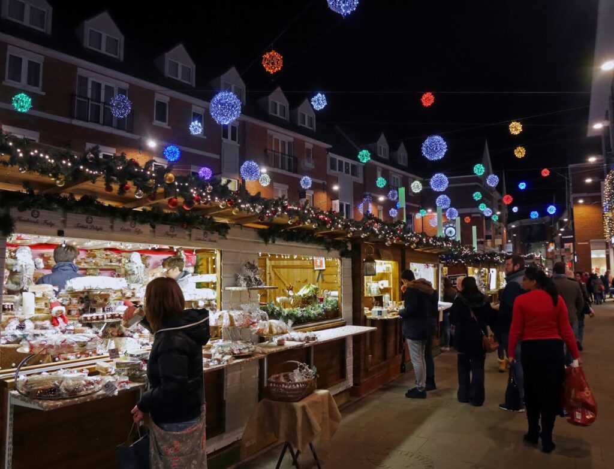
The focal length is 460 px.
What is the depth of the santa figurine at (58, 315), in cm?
428.5
